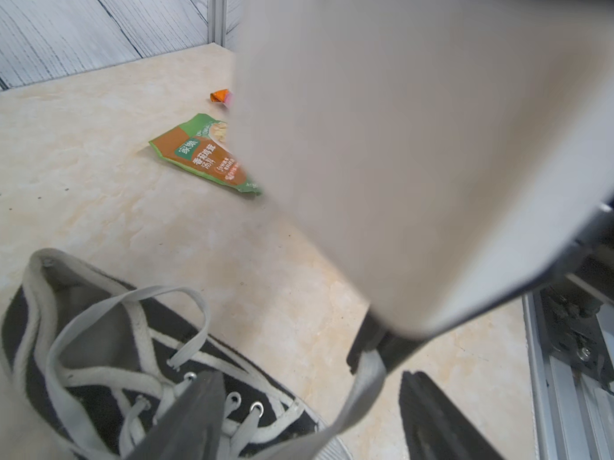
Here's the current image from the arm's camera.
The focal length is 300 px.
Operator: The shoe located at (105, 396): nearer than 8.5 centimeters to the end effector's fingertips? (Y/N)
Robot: N
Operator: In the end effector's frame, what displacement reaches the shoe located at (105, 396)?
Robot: 9.8 centimeters to the left, 5.5 centimeters down, 2.9 centimeters forward
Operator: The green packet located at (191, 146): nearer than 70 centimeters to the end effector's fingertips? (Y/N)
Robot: Y
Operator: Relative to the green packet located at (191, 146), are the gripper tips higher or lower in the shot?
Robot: lower
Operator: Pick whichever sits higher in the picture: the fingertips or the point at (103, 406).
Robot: the fingertips
